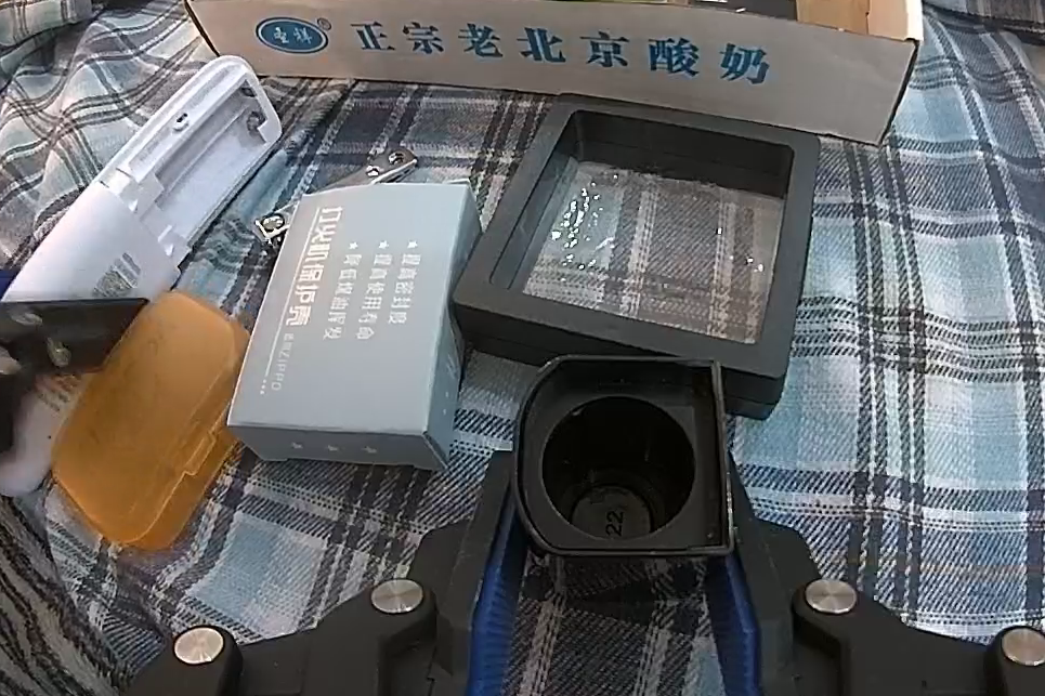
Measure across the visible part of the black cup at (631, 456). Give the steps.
Physical size ~ 3.0 cm
Edges: (516, 456), (725, 456)
Size in the image = 725 - 516 = 209 px
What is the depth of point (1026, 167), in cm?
16.9
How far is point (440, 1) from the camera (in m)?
0.17
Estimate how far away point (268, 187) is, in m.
0.18
